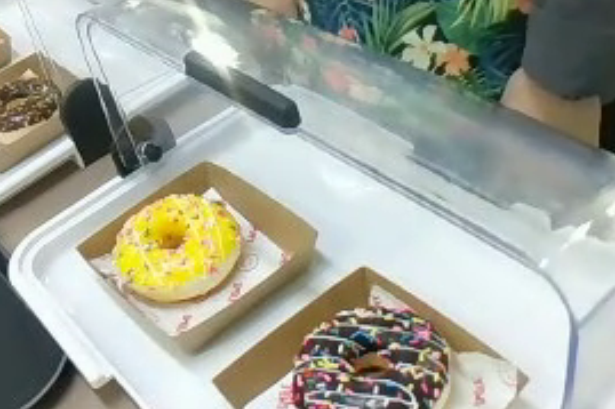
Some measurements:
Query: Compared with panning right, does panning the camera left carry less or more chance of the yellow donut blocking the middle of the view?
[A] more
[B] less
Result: [A]
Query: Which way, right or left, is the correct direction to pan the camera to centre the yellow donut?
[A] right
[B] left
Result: [B]
